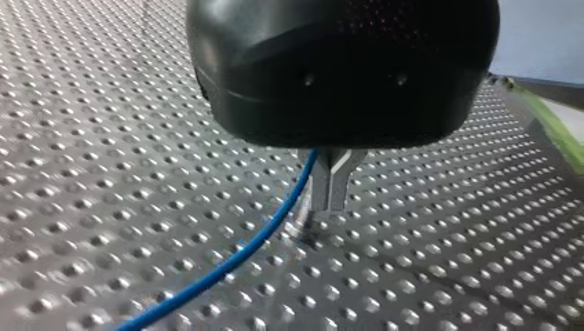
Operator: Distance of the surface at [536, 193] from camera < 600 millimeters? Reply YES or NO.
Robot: YES.
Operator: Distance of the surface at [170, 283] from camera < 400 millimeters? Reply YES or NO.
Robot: YES.
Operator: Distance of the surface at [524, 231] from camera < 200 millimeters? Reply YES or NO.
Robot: NO.
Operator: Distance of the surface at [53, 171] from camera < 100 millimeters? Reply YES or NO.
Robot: NO.
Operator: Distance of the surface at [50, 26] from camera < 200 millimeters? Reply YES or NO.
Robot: NO.
